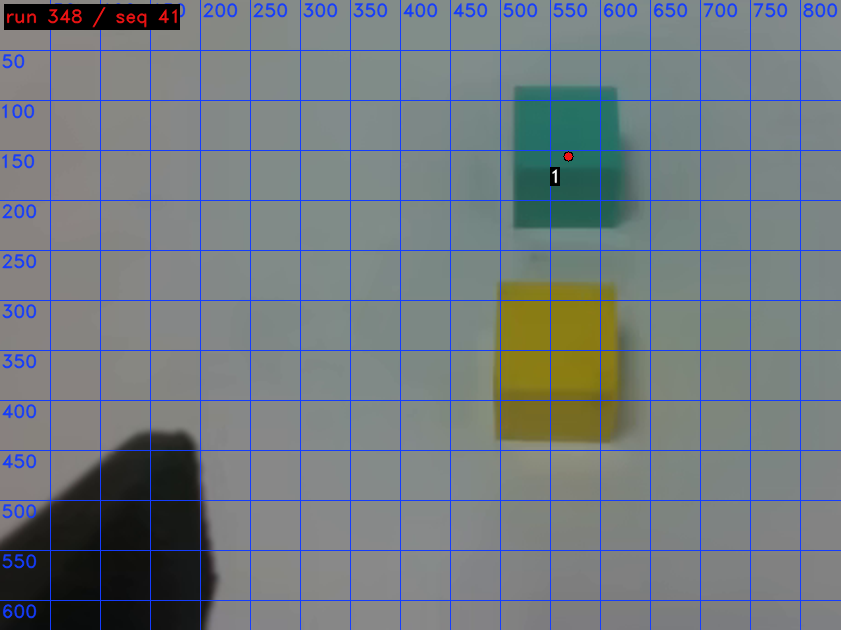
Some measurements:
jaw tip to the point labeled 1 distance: 295mm
